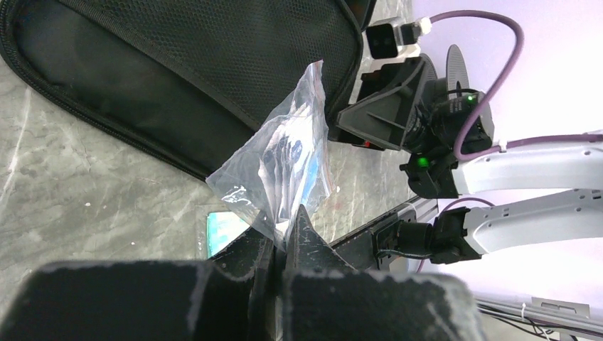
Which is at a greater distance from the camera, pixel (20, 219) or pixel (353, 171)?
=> Pixel (353, 171).
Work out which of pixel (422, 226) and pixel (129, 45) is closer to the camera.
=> Pixel (129, 45).
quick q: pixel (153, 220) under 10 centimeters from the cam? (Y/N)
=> N.
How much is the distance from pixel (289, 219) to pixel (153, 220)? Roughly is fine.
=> Approximately 18 centimeters.
